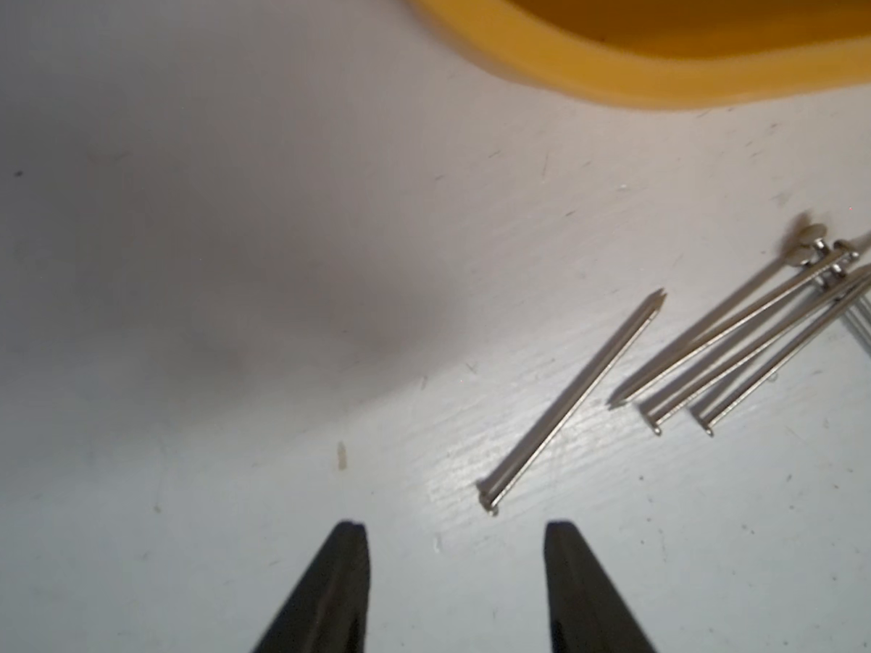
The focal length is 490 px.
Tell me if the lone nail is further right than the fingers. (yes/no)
Yes

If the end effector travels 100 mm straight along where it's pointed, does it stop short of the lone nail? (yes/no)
No

